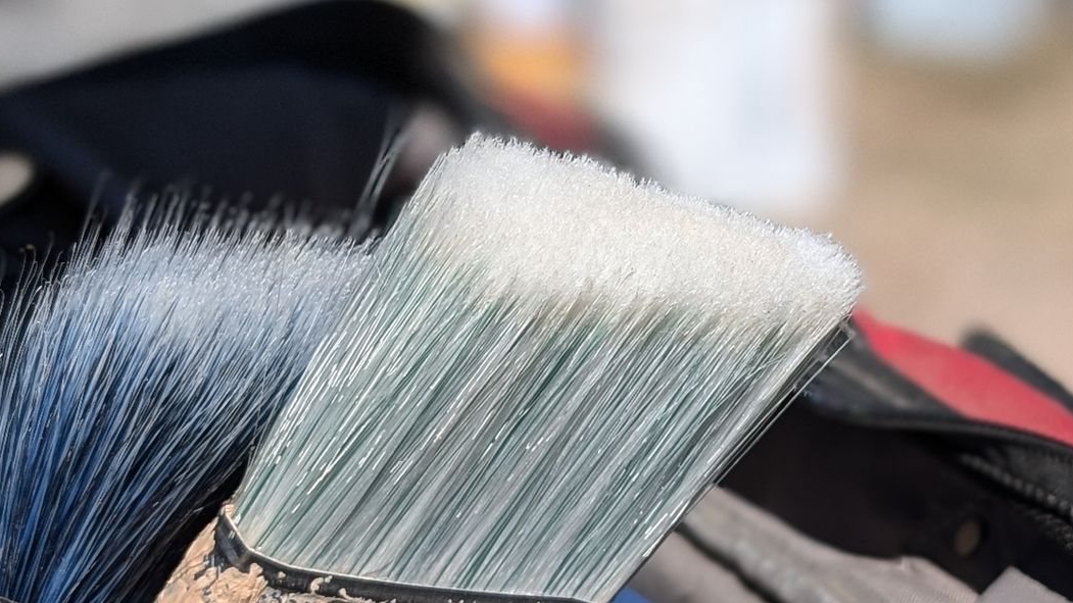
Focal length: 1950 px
The white bristle paint brush at [537, 379] is how far from the camera in millimeters?
347 millimetres

Estimate the real-world distance between pixel [168, 496] and the white bristle paint brush at [537, 379]. Report lengths in millimeters.
78 millimetres

The brush ferrule band closer than 500 millimetres to the lens?
Yes

what is distance of the blue bristle paint brush at [136, 402] to the camera
Report lengths in millimeters.
364 millimetres

Could you work out the distance between the blue bristle paint brush at [136, 402] and the brush ferrule band at [394, 593] in millimeters?
68 millimetres

Pixel [138, 293] is how far from the camera in millimeters?
364 millimetres

